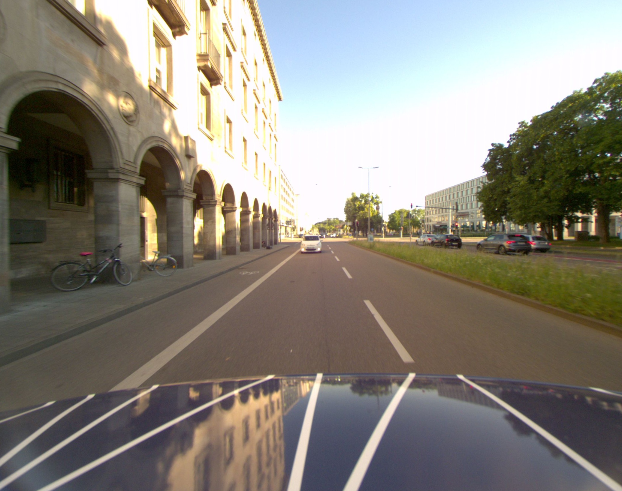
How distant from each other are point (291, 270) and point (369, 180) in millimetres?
20492

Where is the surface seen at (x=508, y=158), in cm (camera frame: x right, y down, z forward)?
(2375, -1040, 3154)

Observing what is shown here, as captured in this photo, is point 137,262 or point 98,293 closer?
point 98,293

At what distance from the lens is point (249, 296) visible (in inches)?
300

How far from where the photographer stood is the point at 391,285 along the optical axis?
8433 millimetres

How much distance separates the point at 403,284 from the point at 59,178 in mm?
14534

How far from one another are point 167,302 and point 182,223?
17.1ft

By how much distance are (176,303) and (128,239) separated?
2825 millimetres

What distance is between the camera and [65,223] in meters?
10.1

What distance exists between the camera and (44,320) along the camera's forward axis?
535 cm

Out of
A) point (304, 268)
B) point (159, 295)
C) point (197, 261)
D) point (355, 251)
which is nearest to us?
point (159, 295)

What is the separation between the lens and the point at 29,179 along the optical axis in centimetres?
847

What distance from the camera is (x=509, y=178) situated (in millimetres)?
30189

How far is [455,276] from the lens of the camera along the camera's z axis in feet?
27.5

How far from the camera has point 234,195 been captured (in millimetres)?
18363

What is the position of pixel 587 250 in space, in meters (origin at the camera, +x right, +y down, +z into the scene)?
(23.72, 0.46, 22.59)

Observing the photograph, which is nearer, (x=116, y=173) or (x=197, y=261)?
(x=116, y=173)

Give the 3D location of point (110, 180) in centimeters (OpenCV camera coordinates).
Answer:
(-548, -179, 766)

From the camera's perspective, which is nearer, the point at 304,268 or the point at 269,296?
the point at 269,296

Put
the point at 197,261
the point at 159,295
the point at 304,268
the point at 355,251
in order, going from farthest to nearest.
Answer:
the point at 355,251 → the point at 197,261 → the point at 304,268 → the point at 159,295

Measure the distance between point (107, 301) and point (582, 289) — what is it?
405 inches

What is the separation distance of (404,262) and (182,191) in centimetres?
1055

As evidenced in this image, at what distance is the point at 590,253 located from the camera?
20.8 meters
